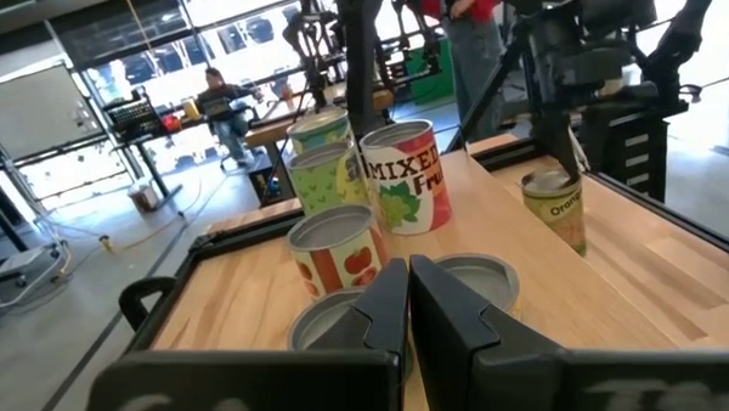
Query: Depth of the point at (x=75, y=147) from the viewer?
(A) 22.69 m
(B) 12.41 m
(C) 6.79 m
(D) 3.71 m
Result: (D) 3.71 m
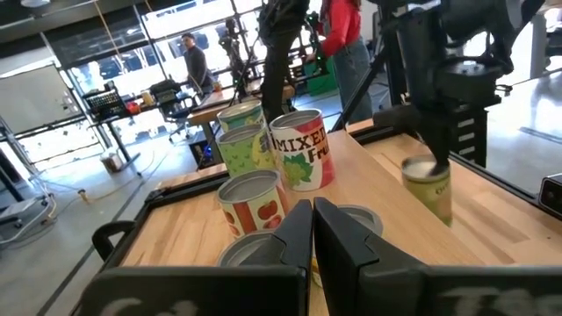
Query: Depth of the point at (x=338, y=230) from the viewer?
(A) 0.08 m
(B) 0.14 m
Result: (A) 0.08 m
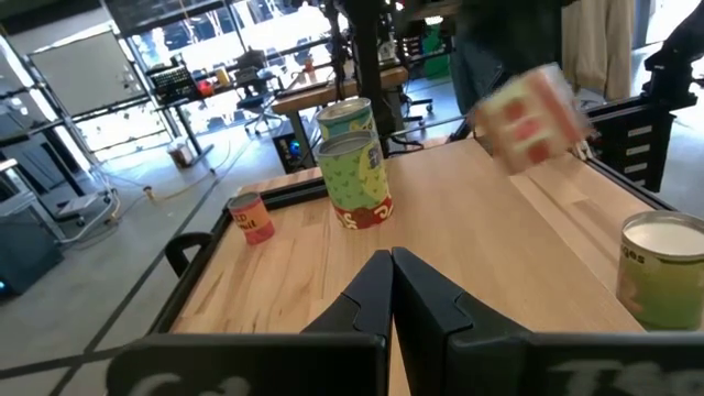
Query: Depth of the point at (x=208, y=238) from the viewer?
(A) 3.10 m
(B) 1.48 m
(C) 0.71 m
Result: (C) 0.71 m
